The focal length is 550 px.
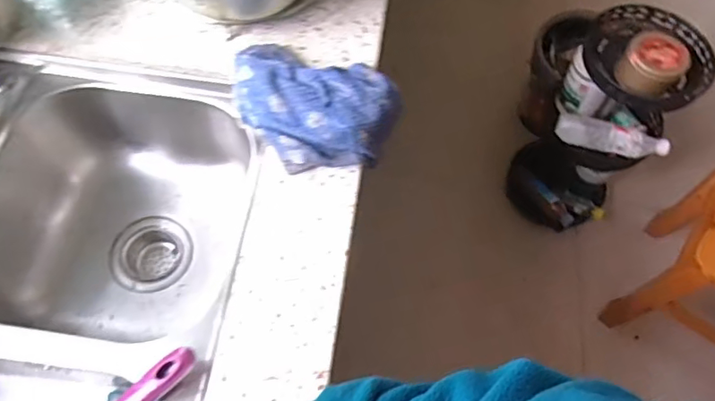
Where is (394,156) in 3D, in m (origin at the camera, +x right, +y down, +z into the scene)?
(0.130, -0.155, 1.912)

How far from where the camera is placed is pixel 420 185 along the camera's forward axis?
1897mm

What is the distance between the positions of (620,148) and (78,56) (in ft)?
3.267

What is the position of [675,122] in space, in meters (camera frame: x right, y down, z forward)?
(1.119, -0.276, 1.930)

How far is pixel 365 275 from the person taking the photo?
1.739 meters

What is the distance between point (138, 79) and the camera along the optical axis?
26.94 inches

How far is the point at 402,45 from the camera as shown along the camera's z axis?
6.300ft

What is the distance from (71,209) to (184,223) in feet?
0.485

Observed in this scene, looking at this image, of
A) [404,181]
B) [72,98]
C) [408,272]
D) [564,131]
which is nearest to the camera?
[72,98]

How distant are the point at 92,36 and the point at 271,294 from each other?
1.358 ft

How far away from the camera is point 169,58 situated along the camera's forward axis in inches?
27.09

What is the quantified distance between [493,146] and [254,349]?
1476 mm

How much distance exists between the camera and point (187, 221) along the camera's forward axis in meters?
0.760

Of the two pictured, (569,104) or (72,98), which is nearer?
(72,98)

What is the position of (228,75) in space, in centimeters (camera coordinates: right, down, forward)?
(-16.2, -15.6, 68.5)

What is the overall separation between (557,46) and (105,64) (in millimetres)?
1148

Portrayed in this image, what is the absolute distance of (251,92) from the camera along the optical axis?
0.618 m

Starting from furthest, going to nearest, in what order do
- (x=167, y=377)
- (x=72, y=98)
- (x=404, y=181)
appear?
(x=404, y=181) > (x=72, y=98) > (x=167, y=377)

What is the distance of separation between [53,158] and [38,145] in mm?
28

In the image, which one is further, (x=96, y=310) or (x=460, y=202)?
(x=460, y=202)

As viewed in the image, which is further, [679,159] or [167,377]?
[679,159]

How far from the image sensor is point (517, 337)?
1491 mm

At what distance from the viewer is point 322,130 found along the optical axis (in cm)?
60.4
